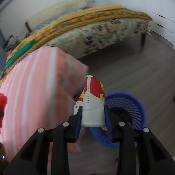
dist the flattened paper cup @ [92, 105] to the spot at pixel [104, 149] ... 56.7 cm.
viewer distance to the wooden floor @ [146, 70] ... 69.7 cm.
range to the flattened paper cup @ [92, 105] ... 11.8 cm.
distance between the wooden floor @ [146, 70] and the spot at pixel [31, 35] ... 137.7 cm.
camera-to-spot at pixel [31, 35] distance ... 69.0 cm.
